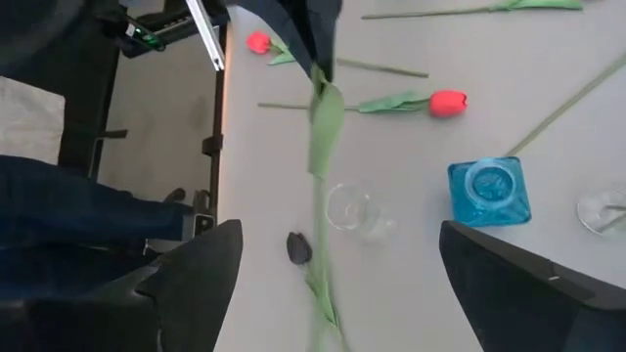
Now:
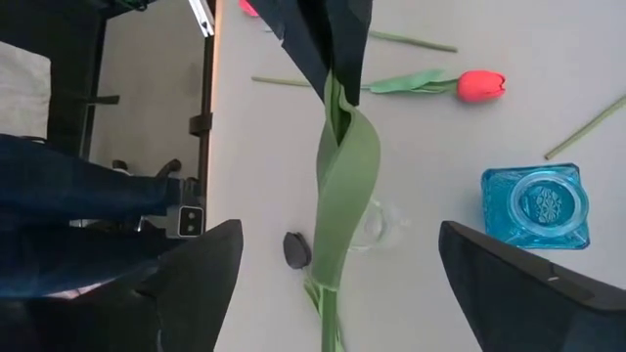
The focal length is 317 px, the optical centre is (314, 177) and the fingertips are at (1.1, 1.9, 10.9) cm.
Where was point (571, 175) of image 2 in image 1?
[509, 162]
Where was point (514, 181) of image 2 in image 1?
[467, 169]
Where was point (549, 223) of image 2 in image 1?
[495, 199]
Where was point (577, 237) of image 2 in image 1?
[520, 211]
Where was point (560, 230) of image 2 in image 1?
[504, 203]
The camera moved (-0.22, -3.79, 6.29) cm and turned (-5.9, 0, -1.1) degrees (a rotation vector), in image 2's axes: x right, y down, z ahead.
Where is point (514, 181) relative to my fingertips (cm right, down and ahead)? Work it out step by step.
Match in image 1: (467, 169)
Lens distortion: small
Without the rotation = (467, 169) rotated by (5.9, 0, 1.1) degrees = (469, 139)
Shift in x = 469 − 514 = -45 px
Pixels from centre = 469 − 314 = 155 px
Depth = (focal length × move right − pixels from centre × move ahead) / shift = (317 × (-0.22) − 155 × 6.29) / (-45) = (-69.74 − 974.95) / (-45) = -1044.69 / (-45) = 23.2 cm
Right of the camera ≈ 14.9 cm
Down from the camera ≈ 0.3 cm
From the fingertips = (right, down, depth) − fingertips = (14.9, 0.3, 23.2) − (1.1, 1.9, 10.9) = (13.8, -1.6, 12.3) cm
If I closed now, would that point be between the fingertips? no
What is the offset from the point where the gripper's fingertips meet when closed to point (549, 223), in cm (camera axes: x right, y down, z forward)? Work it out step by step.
Match in image 1: (495, 199)
Lens distortion: small
Without the rotation = (495, 199) rotated by (5.9, 0, 1.1) degrees = (494, 170)
Shift in x = 494 − 549 = -55 px
Pixels from centre = 494 − 314 = 180 px
Depth = (focal length × move right − pixels from centre × move ahead) / shift = (317 × (-0.22) − 180 × 6.29) / (-55) = (-69.74 − 1132.2) / (-55) = -1201.94 / (-55) = 21.9 cm
Right of the camera ≈ 16.5 cm
Down from the camera ≈ 3.2 cm
From the fingertips = (right, down, depth) − fingertips = (16.5, 3.2, 21.9) − (1.1, 1.9, 10.9) = (15.4, 1.3, 11.0) cm
If I closed now, would that point be between the fingertips? no
